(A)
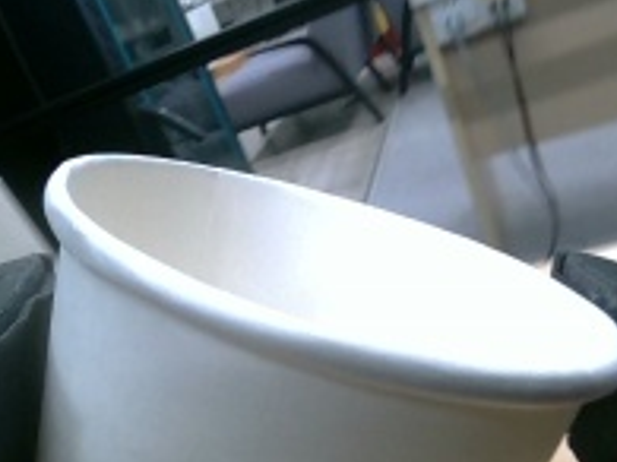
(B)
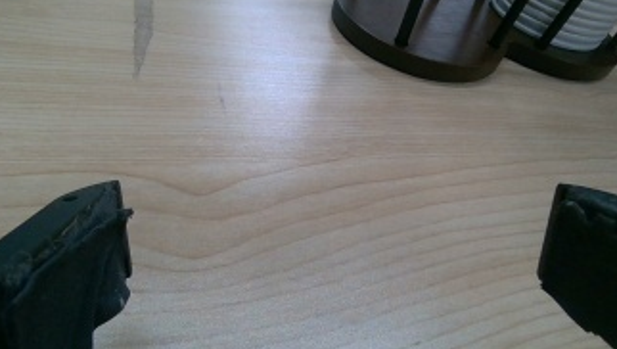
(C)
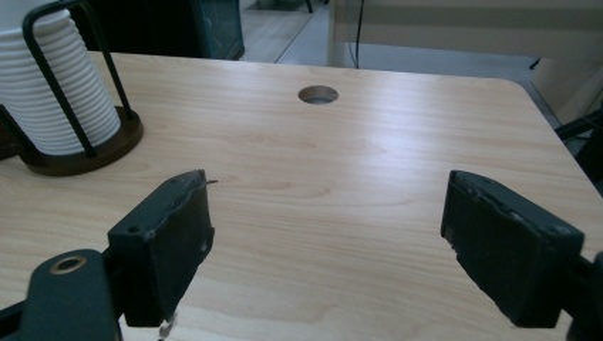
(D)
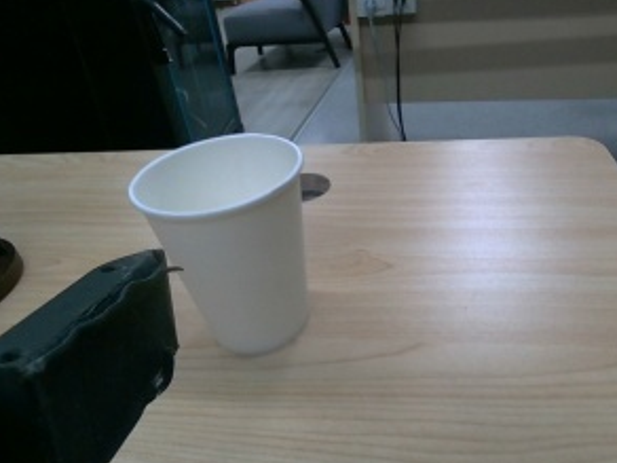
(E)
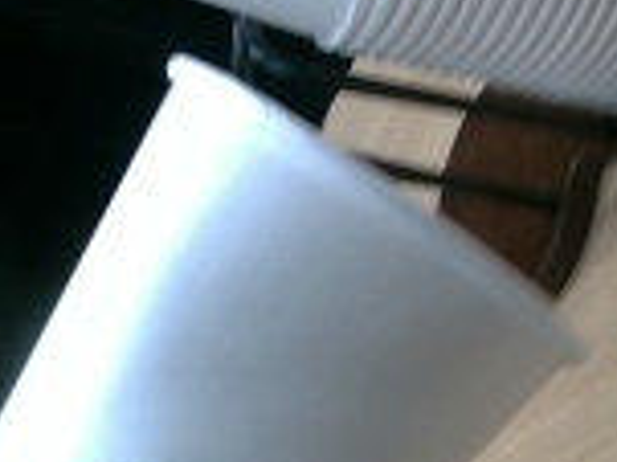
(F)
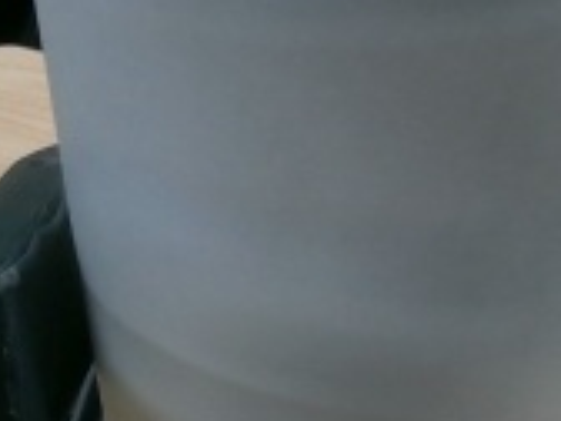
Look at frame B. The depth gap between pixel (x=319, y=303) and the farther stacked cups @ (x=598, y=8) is 0.13 m.
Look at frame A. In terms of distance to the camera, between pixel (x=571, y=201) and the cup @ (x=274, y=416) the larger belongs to pixel (x=571, y=201).
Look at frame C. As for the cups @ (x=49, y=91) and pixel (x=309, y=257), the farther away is the cups @ (x=49, y=91).
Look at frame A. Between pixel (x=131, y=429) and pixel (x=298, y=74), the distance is 3.26 m.
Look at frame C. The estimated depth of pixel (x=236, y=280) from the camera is 0.20 m.
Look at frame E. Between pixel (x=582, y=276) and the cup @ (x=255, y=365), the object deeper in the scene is pixel (x=582, y=276).
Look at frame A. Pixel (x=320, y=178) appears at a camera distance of 2.90 m.
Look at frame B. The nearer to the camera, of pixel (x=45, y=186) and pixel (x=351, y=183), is pixel (x=45, y=186).
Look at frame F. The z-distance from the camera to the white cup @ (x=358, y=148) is 0.05 m.
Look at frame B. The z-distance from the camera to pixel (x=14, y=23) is 0.18 m.
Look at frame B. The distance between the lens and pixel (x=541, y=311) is 0.14 m.
